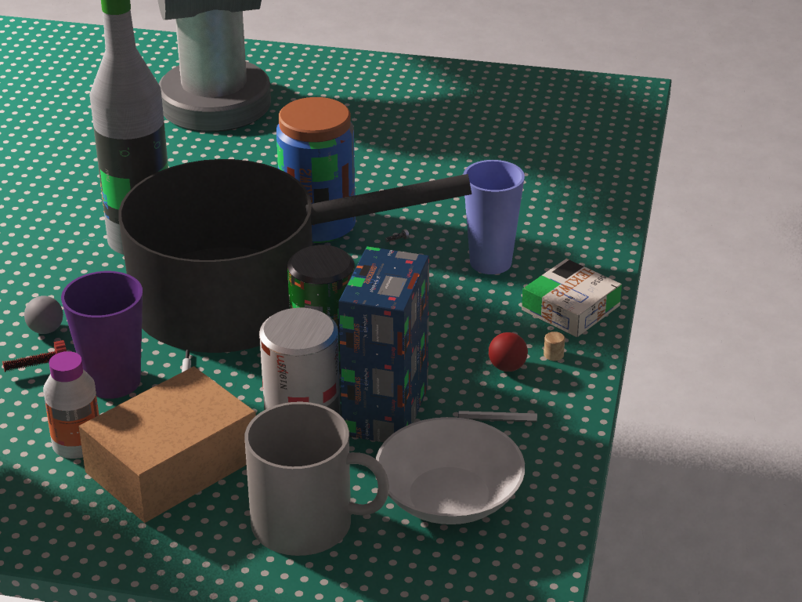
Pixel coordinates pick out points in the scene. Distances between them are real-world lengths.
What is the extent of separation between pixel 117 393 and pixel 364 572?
35.0cm

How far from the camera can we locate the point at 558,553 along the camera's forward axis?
1493mm

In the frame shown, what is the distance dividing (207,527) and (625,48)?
2748 millimetres

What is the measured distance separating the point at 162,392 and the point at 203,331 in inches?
5.63

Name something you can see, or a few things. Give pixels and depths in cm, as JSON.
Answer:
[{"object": "bottle", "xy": [124, 117], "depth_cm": 177.7}, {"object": "cup", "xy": [493, 214], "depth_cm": 179.6}]

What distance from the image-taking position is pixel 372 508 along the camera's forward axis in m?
1.494

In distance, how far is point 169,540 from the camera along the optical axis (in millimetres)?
1507

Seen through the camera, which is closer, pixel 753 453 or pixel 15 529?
pixel 15 529

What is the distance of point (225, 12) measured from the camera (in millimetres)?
2050

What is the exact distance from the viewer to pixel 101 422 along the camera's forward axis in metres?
1.552

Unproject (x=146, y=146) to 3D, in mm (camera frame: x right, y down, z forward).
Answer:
(-273, -166, 1806)

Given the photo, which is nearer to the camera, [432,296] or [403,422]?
[403,422]

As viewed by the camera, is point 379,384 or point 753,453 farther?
point 753,453

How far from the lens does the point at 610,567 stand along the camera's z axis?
8.559ft

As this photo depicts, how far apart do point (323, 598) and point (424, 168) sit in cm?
72.6

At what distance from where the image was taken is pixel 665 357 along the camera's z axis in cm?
304.7

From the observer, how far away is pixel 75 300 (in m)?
1.656

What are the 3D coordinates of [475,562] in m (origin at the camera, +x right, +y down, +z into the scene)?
(0.066, 0.231, 1.484)
